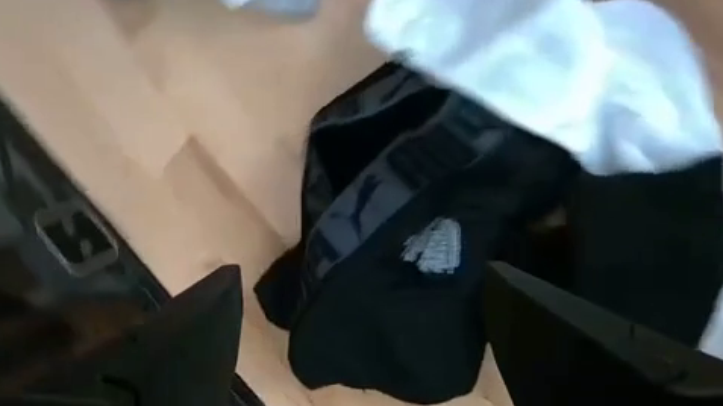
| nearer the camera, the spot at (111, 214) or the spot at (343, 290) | the spot at (343, 290) |
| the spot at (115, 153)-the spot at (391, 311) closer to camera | the spot at (391, 311) |
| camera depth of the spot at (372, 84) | 11.1 inches |
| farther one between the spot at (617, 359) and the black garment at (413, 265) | the black garment at (413, 265) |
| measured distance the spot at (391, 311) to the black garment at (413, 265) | 1.1 inches |
